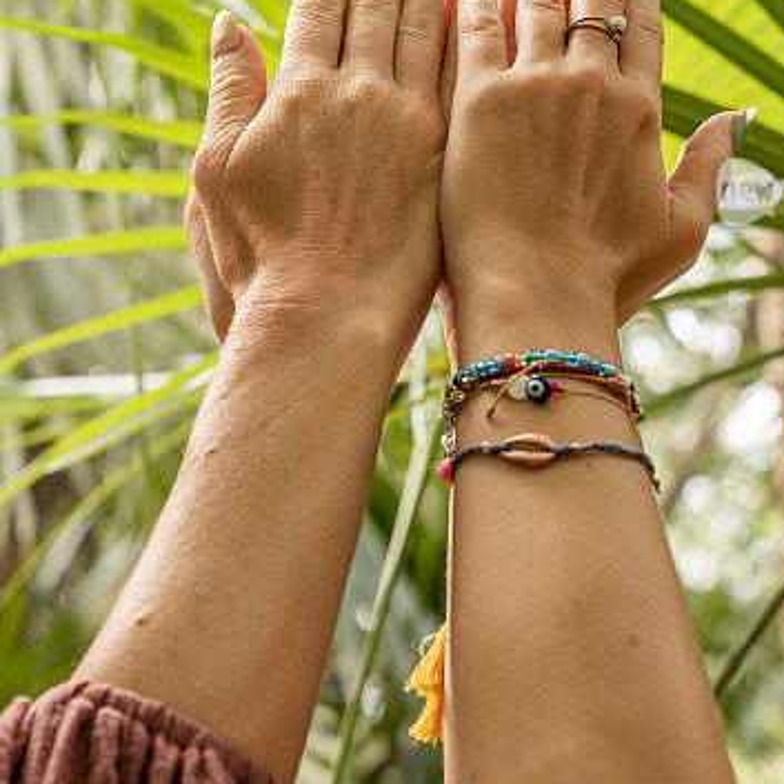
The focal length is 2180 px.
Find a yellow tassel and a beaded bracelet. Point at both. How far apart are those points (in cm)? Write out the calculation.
Yellow tassel: at (429, 687), depth ≈ 62.9 cm
Beaded bracelet: at (545, 454), depth ≈ 58.4 cm
Offset in the image plane ≈ 7.8 cm
Depth offset = 62.9 − 58.4 = 4.5 cm
Distance = √(offset in the image plane² + depth offset²) = √(7.8² + 4.5²) = 9.0 cm
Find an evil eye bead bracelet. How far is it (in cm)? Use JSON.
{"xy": [534, 383], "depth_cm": 60.0}
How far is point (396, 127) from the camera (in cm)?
67.9
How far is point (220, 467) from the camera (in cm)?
58.8
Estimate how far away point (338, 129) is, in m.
0.672
